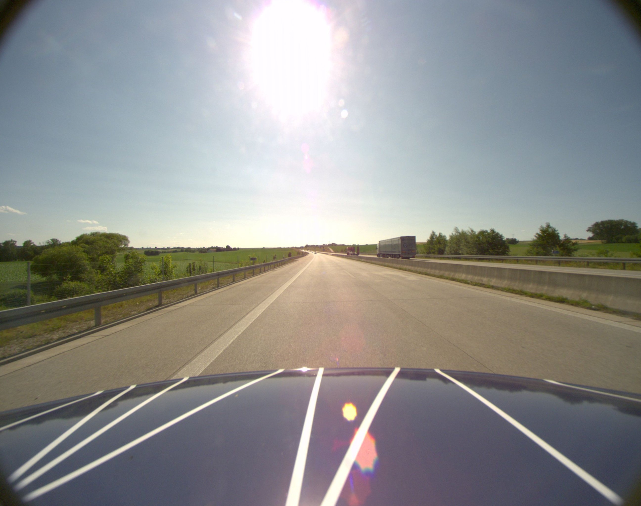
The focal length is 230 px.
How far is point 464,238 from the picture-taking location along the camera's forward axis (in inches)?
1453

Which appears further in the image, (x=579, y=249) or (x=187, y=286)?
(x=579, y=249)

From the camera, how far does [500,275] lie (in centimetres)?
847

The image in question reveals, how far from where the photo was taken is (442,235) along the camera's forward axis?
47.2 metres

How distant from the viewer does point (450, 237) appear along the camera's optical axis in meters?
40.6

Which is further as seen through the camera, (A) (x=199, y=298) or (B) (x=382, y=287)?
(B) (x=382, y=287)

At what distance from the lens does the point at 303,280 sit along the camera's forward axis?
13.8 m

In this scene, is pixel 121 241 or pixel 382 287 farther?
pixel 121 241

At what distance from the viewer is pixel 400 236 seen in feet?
124

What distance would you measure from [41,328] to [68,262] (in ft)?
194

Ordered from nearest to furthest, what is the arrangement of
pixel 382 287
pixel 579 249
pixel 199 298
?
1. pixel 199 298
2. pixel 382 287
3. pixel 579 249

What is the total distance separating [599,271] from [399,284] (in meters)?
15.0

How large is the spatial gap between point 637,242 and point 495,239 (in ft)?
47.3

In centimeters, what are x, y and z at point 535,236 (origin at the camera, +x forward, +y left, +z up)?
(2550, -2415, 216)

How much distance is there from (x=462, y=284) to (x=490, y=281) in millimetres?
1299

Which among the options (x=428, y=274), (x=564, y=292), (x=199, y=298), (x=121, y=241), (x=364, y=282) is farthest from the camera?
(x=121, y=241)

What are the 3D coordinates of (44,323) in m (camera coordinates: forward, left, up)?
(4.08, 5.02, -1.23)

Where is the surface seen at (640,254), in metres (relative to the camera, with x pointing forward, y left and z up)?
(16.63, -23.53, 0.10)

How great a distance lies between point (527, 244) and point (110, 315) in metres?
35.4

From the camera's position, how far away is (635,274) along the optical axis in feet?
41.4

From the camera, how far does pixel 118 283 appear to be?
43.4 ft

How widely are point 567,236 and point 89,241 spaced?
88041mm

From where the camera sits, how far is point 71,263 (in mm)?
43735
